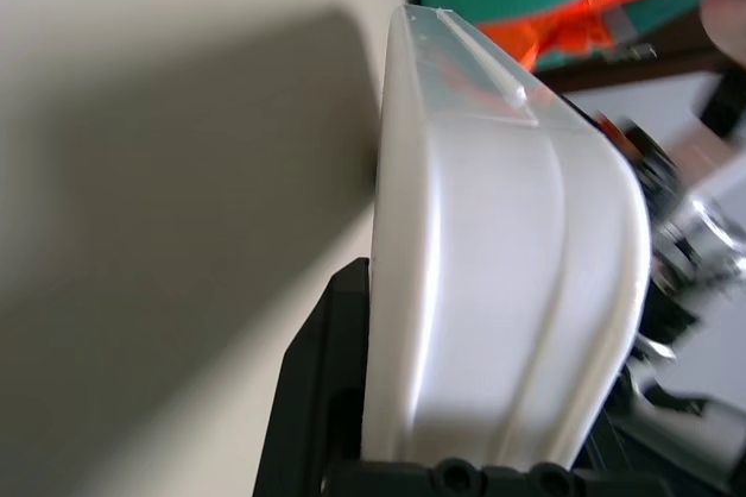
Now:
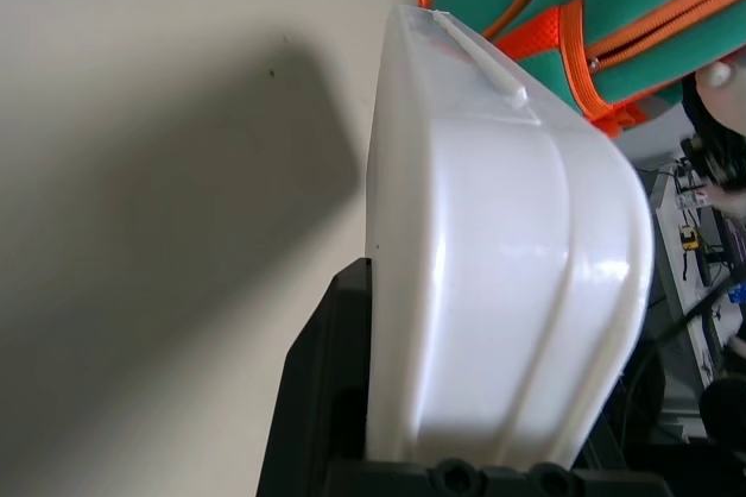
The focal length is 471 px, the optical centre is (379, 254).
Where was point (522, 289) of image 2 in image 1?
moved
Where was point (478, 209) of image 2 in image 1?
moved
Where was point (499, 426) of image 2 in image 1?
moved
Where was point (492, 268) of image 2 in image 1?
moved
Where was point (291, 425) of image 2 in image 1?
on the gripper
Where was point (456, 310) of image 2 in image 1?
moved
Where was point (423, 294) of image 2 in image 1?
moved
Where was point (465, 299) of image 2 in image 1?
moved
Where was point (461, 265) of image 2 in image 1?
moved
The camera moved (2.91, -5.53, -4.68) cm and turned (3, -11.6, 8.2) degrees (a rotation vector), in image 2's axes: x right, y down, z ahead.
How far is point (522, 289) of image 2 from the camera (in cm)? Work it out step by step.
In image 1: it moved, so can't triangulate
Estimated depth: about 6.2 cm
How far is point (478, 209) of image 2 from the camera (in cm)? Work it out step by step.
In image 1: it moved, so can't triangulate
Estimated depth: about 6.2 cm
